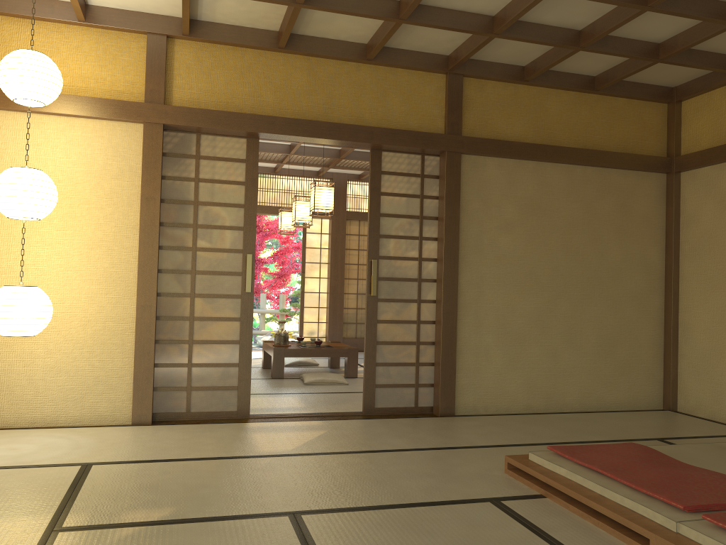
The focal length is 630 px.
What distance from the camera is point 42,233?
14.7 feet

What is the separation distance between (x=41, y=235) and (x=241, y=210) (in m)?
1.44

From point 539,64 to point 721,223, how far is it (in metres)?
2.10

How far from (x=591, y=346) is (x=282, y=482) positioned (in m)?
3.50

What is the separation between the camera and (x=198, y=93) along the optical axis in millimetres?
4810

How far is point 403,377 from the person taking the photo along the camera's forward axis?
5.36 meters

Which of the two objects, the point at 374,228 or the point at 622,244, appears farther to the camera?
the point at 622,244

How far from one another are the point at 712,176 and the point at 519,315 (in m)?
2.11

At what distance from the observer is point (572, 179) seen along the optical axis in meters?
5.70

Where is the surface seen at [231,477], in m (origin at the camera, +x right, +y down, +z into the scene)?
(-0.71, 1.10, 3.38)

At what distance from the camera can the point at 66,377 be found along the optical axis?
14.8 feet

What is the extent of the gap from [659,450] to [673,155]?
10.9 feet

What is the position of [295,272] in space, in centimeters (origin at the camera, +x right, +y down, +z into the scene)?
(-147, -1, 1366)

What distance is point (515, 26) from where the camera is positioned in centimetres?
459

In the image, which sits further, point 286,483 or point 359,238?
point 359,238

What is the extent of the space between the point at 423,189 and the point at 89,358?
2972mm

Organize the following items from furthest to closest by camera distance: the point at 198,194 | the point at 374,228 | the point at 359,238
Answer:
the point at 359,238
the point at 374,228
the point at 198,194

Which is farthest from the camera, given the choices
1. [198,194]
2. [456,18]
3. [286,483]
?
[198,194]

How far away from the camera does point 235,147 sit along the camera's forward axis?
16.4ft

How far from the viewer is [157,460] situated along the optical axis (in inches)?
144

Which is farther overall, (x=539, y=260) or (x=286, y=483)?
(x=539, y=260)

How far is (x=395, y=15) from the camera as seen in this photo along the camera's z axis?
171 inches

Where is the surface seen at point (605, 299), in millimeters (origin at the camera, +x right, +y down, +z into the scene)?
(2230, 251, 5774)
